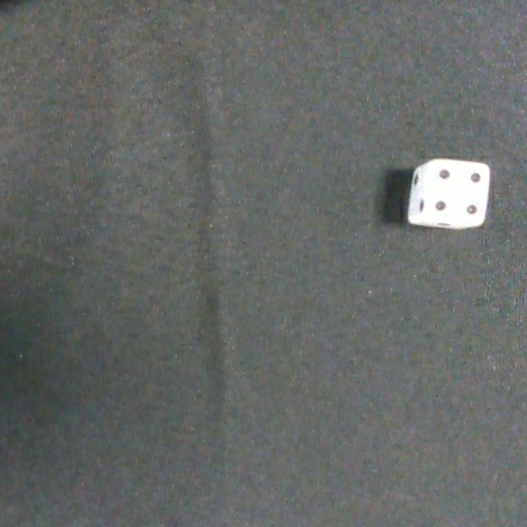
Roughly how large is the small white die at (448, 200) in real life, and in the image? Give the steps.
True span: about 1.9 cm
Edges: (446, 228), (451, 159)
Span in pixels = sqrt((451 - 446)^2 + (228 - 159)^2) = 69 px
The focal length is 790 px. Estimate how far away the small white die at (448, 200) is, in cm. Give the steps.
Distance = focal length * true span / span in pixels = 790 * 1.9 / 69 = 21.8 cm
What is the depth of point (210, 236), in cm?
22.9
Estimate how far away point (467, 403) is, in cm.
22.9
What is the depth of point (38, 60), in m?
0.23
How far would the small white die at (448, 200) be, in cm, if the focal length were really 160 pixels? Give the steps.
Distance = focal length * true span / span in pixels = 160 * 1.9 / 69 = 4.4 cm
